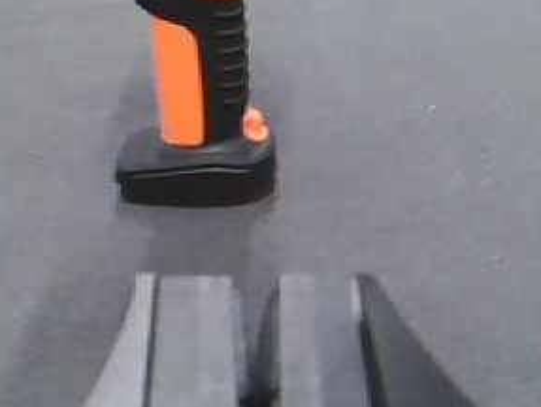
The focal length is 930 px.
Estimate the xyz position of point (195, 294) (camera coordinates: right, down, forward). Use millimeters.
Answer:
(-9, 11, 114)

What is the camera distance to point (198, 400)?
0.097 meters

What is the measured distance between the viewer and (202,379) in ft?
0.327

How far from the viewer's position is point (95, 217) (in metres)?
0.450

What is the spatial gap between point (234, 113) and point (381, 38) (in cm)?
19.7

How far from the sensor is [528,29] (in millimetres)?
603

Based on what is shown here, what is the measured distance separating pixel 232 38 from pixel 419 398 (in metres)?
0.335

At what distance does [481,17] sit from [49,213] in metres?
0.326

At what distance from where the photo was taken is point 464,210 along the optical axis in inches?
17.42

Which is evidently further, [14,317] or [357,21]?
[357,21]

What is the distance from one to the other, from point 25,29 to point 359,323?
0.577 meters

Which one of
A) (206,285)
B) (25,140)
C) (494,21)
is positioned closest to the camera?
(206,285)

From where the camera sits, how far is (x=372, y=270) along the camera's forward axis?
409mm

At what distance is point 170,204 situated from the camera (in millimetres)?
455

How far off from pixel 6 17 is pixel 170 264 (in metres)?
0.326

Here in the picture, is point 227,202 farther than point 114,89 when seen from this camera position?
No

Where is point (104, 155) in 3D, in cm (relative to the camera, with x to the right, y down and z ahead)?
(-8.8, -2.6, 49.7)

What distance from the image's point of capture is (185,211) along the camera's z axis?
1.478ft

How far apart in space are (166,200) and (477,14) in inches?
11.35

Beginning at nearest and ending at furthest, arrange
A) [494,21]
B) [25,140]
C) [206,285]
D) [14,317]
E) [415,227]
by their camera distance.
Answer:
[206,285] < [14,317] < [415,227] < [25,140] < [494,21]

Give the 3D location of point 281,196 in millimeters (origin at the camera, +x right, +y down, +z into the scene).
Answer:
(6, -3, 457)

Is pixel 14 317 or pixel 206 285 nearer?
pixel 206 285

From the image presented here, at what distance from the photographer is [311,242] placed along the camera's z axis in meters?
0.426
